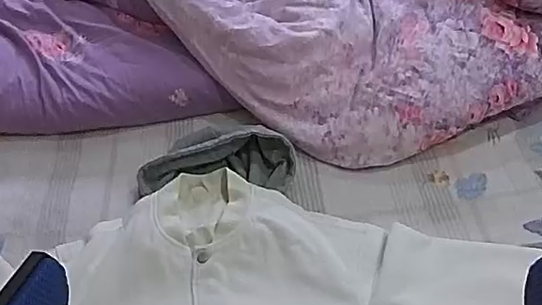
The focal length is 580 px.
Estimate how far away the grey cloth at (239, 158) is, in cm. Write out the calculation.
True size ≈ 26.3 cm
Endpoints: (147, 162), (295, 157)
Size in pixels = √((295 - 147)² + (162 - 157)²) = 148 px
Distance from the camera = focal length × true size / size in pixels = 580 × 26.3 / 148 = 103.1 cm
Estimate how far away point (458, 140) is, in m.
1.028
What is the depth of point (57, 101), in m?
1.068
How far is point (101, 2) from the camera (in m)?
1.277
